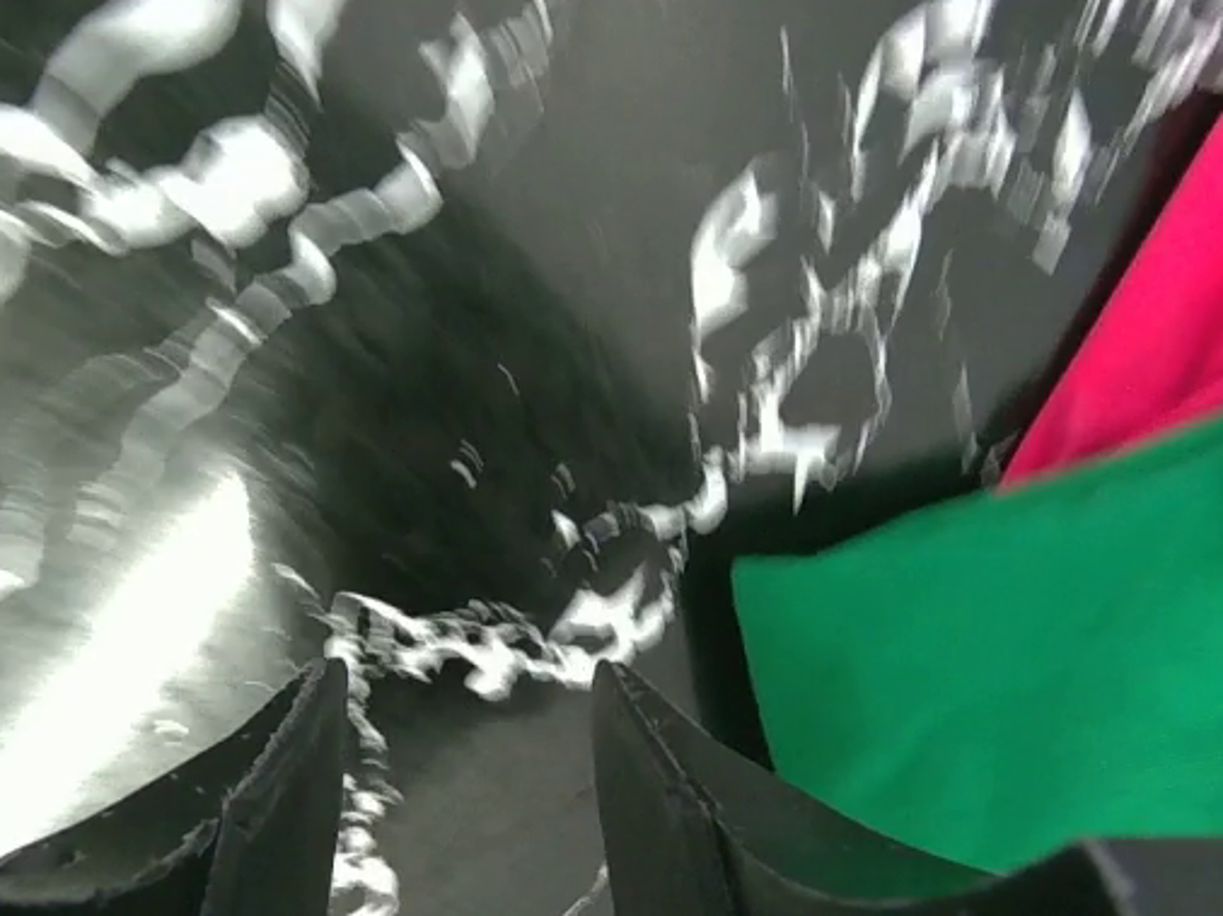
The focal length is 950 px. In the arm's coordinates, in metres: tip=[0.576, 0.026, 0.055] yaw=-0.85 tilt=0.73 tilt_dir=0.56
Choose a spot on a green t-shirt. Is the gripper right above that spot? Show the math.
Green t-shirt: pixel (977, 682)
Going straight down, the gripper lands at: (444, 635)
Offset right in the image ≈ 0.090 m
Offset up in the image ≈ -0.005 m
Image right, in the arm's axes = (cos(yaw), sin(yaw)) = (cos(-0.85), sin(-0.85)) = (0.660, -0.751)
Image up, in the arm's axes = (-sin(yaw), cos(yaw)) = (0.751, 0.660)
Move = offset right × image right + offset up × image up = 0.090 × (0.660, -0.751) + (-0.005) × (0.751, 0.660) = (0.056, -0.071) m
Goal = tip + move = (0.576, 0.026) + (0.056, -0.071) = (0.632, -0.045) m
Distance to move = √(0.056² + (-0.071)²) = 0.090 m
Lined up (within 0.02 m)? 0.090 ≥ 0.02, so no
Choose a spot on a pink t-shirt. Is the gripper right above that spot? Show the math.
Pink t-shirt: pixel (1171, 332)
Going straight down, the gripper lands at: (444, 635)
Offset right in the image ≈ 0.137 m
Offset up in the image ≈ 0.057 m
Image right, in the arm's axes = (cos(yaw), sin(yaw)) = (cos(-0.85), sin(-0.85)) = (0.660, -0.751)
Image up, in the arm's axes = (-sin(yaw), cos(yaw)) = (0.751, 0.660)
Move = offset right × image right + offset up × image up = 0.137 × (0.660, -0.751) + 0.057 × (0.751, 0.660) = (0.133, -0.065) m
Goal = tip + move = (0.576, 0.026) + (0.133, -0.065) = (0.709, -0.039) m
Distance to move = √(0.133² + (-0.065)²) = 0.148 m
Lined up (within 0.02 m)? 0.148 ≥ 0.02, so no
